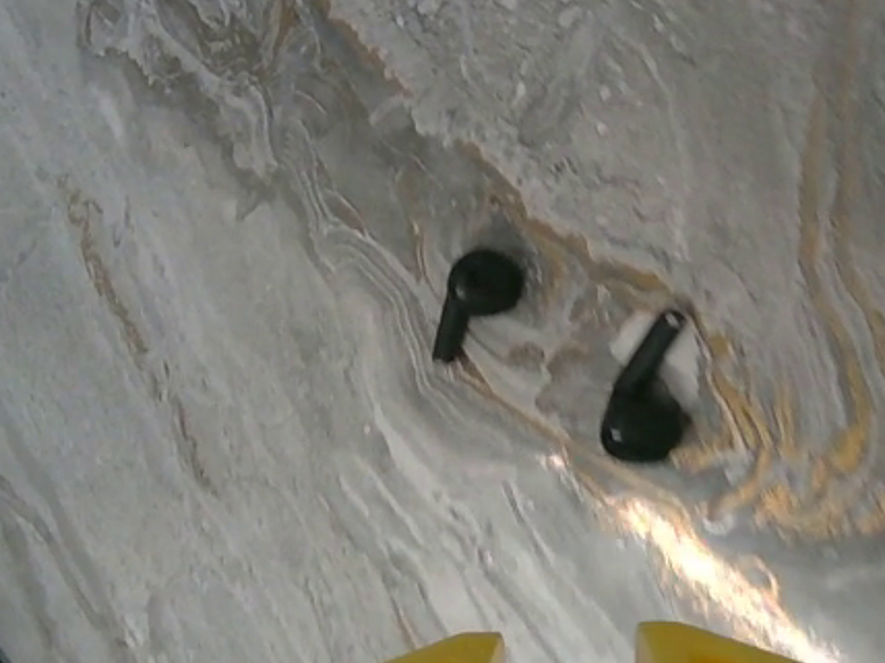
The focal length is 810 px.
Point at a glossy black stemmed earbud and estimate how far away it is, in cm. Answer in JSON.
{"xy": [644, 428], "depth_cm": 16.5}
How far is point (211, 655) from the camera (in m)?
0.270
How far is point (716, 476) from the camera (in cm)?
16.6
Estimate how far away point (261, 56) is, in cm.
21.7
